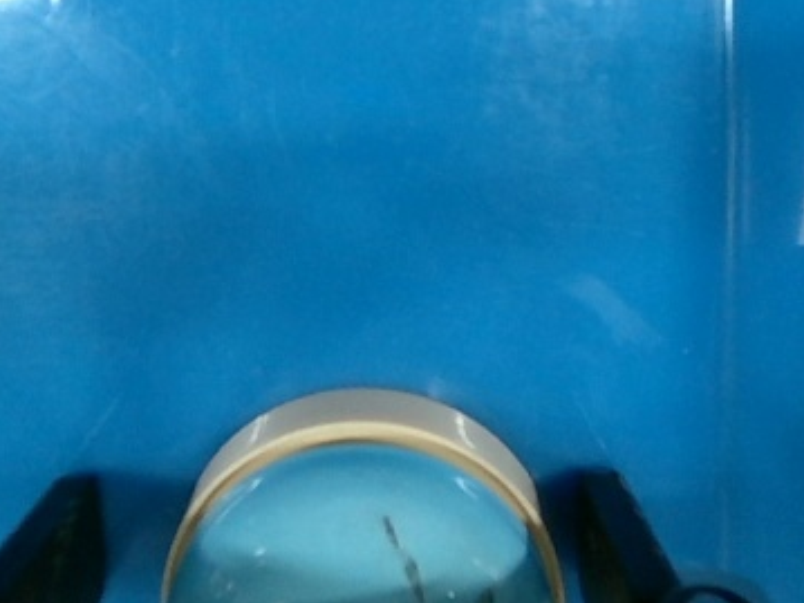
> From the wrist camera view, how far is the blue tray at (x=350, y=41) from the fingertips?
The blue tray at (x=350, y=41) lies roughly 8.6 cm from the fingertips.
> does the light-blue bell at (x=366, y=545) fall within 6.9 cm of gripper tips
yep
